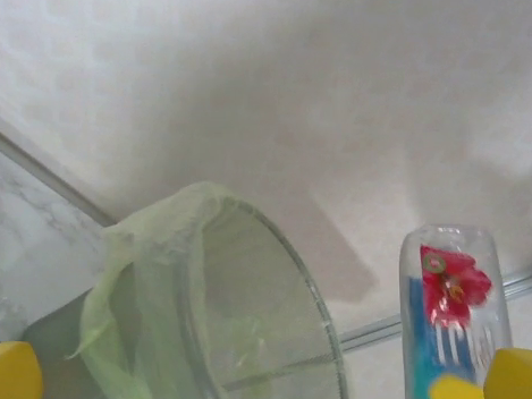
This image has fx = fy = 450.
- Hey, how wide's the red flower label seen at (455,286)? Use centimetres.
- 3.7 centimeters.
